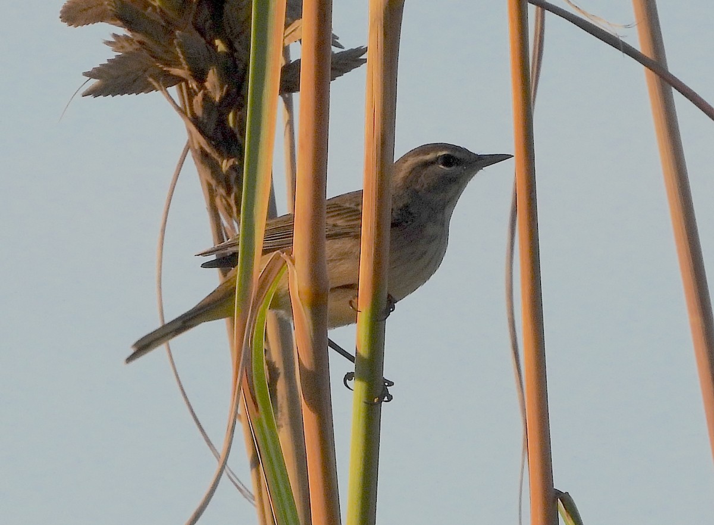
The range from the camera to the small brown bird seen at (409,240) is 40.4 cm.
